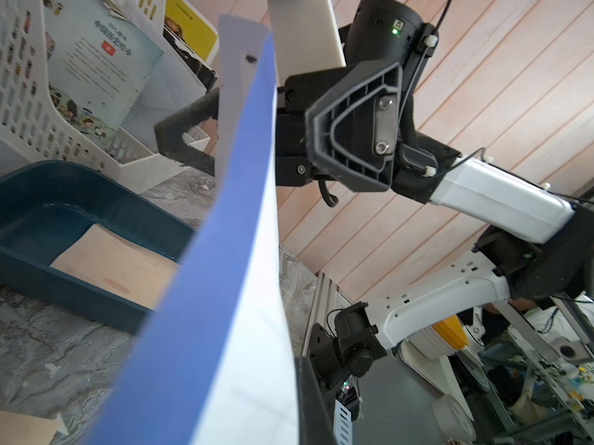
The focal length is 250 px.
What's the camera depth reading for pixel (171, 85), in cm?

43.1 centimeters.

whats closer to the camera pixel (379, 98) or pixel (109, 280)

Pixel (379, 98).

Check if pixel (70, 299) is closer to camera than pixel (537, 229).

Yes.

